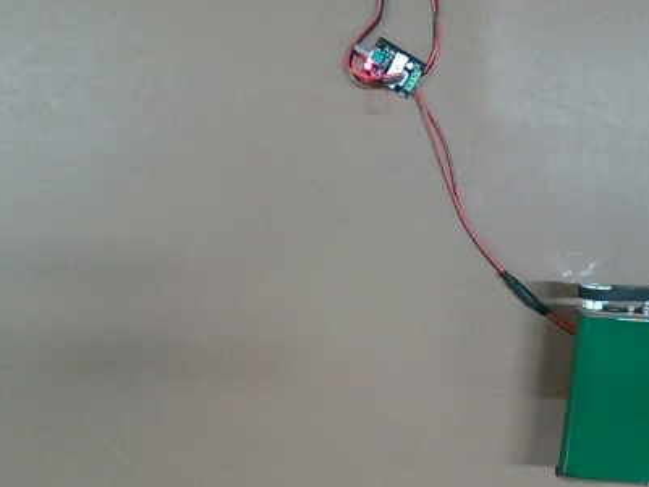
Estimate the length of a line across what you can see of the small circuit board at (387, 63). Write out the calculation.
Physical size ≈ 4.9 cm
Edge pixels: (370, 53), (417, 82)
Size in the image = √((417 - 370)² + (82 - 53)²) = 55 px
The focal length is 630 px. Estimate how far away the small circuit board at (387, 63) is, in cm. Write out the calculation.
Depth = focal length × physical size / size in the image = 630 × 4.9 / 55 = 56.1 cm
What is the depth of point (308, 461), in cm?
63.4
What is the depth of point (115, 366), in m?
0.616
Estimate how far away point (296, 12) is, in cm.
56.2
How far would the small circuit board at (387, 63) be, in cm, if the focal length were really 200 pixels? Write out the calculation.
Depth = focal length × physical size / size in the image = 200 × 4.9 / 55 = 17.8 cm
